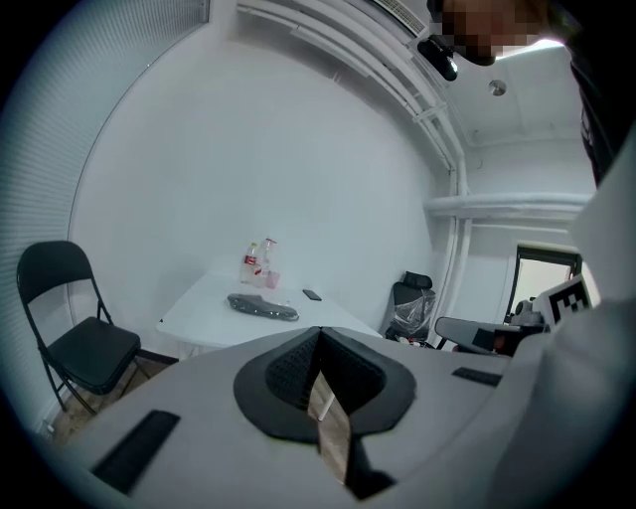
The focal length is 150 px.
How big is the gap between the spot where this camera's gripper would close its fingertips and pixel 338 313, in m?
0.730

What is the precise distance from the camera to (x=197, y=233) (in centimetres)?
69.4

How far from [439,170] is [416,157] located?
73.0 centimetres

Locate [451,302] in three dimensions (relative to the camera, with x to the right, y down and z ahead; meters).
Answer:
(1.562, 0.568, 1.362)

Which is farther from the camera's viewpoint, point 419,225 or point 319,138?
point 419,225

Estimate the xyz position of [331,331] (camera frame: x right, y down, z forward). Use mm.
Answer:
(10, 55, 100)

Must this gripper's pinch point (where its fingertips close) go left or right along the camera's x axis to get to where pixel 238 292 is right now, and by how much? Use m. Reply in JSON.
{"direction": "left", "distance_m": 0.383}

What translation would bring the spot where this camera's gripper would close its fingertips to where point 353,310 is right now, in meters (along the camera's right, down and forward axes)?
(0.312, 0.457, 1.175)

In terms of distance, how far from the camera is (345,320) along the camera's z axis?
70.0cm

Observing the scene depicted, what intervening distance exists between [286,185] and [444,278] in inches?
78.89

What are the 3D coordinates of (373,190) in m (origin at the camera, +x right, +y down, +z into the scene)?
(0.485, -0.561, 1.213)

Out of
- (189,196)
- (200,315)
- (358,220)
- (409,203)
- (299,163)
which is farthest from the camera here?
(409,203)

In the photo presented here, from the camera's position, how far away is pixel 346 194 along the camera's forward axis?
1090 mm

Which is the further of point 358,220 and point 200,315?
point 358,220

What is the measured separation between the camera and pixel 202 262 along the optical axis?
72.5 centimetres

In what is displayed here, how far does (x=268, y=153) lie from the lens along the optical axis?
806 millimetres

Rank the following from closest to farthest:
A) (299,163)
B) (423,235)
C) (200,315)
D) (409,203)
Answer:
(200,315)
(299,163)
(409,203)
(423,235)

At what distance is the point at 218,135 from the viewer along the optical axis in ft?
2.136

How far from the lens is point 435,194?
1814 millimetres

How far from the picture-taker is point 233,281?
0.772 meters

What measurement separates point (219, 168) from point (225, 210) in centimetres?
25.0

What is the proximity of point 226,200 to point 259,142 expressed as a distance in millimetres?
420

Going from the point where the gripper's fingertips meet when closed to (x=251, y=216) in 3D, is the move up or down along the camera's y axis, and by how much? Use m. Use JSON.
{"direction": "up", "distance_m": 0.275}

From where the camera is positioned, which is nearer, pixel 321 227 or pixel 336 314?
pixel 336 314

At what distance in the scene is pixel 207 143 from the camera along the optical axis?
0.632 meters

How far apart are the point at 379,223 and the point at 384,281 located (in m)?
0.590

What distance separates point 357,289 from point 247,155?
1.287 meters
